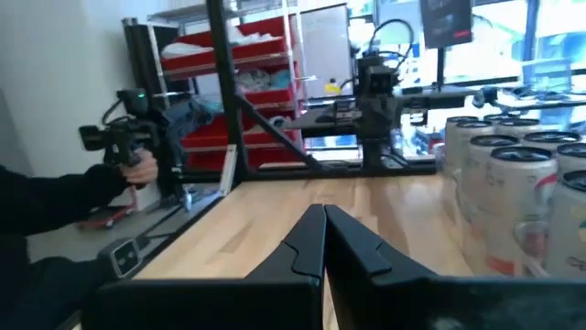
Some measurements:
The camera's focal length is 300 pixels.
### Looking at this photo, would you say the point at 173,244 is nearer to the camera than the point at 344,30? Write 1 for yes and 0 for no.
1

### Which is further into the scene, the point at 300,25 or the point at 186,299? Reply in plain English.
Probably the point at 300,25.

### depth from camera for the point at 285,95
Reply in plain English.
Its depth is about 2.47 meters.

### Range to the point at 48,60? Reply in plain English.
That's 2.32 meters.

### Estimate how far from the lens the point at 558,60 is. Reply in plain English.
Maybe 2.64 meters.

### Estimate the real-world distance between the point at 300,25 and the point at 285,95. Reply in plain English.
Best guess: 0.91 meters.

